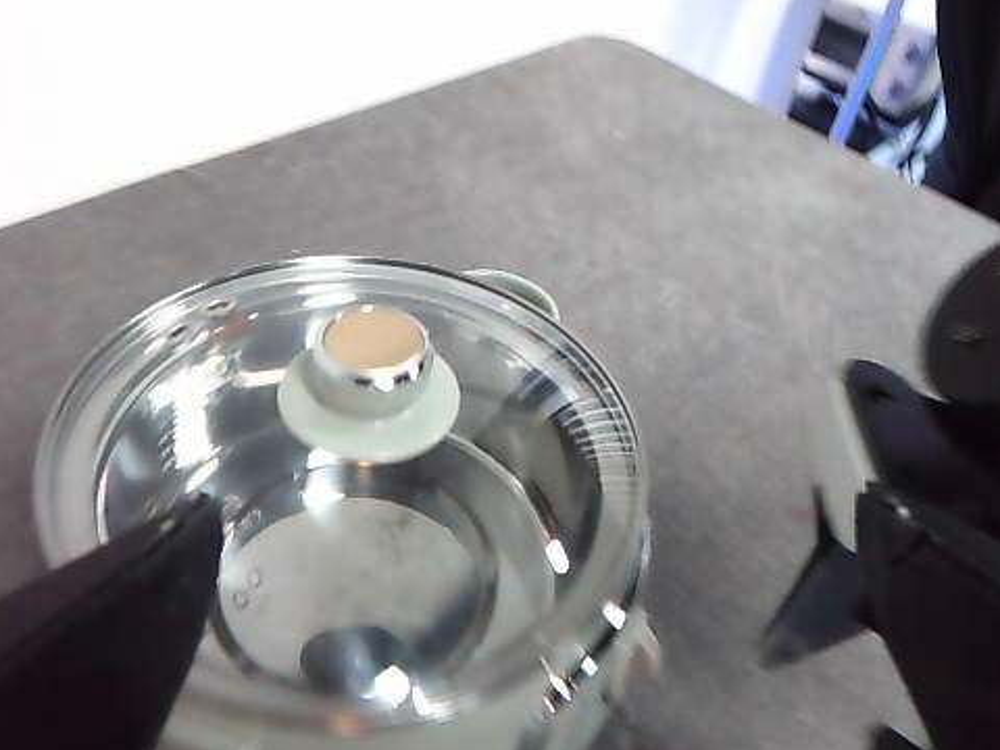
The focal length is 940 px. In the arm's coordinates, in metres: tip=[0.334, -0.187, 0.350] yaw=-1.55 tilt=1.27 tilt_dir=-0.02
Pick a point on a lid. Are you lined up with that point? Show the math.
Lid: at (173, 455)
Going straight down, the gripper lands: below the picture
Gap right in the picture ≈ -0.138 m
Gap up in the picture ≈ 0.211 m
Picture right, in the arm's axes = (cos(yaw), sin(yaw)) = (cos(-1.55), sin(-1.55)) = (0.021, -1.000)
Picture up, in the arm's axes = (-sin(yaw), cos(yaw)) = (1.000, 0.021)
Move = gap right × picture right + gap up × picture up = -0.138 × (0.021, -1.000) + 0.211 × (1.000, 0.021) = (0.208, 0.142) m
Target = tip + move = (0.334, -0.187) + (0.208, 0.142) = (0.542, -0.045) m
Length of the move = √(0.208² + 0.142²) = 0.252 m
Lined up (within 0.02 m)? 0.252 ≥ 0.02, so no
